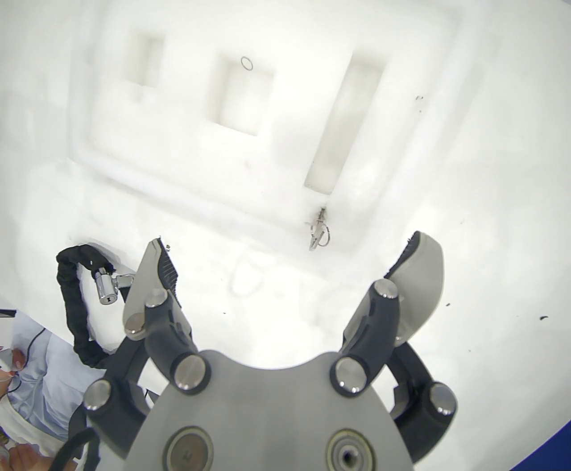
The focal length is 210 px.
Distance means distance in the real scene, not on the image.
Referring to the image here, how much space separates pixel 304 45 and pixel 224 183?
0.381 feet

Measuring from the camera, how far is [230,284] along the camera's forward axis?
0.248 metres

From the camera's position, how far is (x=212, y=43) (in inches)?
6.07

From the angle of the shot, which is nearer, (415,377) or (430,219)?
(415,377)

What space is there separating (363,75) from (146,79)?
0.176m

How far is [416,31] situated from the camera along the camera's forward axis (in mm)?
120

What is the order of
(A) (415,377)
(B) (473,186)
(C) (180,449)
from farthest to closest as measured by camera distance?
(B) (473,186) > (A) (415,377) > (C) (180,449)

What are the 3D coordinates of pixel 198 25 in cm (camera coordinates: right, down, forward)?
(-6.0, -15.3, 15.2)

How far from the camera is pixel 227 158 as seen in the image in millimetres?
176

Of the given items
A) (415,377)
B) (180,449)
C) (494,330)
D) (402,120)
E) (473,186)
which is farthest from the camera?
(494,330)

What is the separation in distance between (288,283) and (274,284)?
0.017 metres

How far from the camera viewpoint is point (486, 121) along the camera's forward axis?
14.7 cm

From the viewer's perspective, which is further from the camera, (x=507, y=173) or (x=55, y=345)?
(x=55, y=345)

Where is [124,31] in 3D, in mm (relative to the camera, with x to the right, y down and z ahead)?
(-131, -168, 167)

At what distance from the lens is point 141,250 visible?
0.269 m

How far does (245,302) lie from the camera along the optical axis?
250mm

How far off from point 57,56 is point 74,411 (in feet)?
2.704

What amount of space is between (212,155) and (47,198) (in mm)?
300

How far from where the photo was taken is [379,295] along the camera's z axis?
3.03 inches

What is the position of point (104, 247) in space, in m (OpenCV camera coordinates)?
(-0.237, 0.028, 0.284)

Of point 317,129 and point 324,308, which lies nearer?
point 317,129

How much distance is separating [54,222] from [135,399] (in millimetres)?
370

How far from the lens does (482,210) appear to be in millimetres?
165
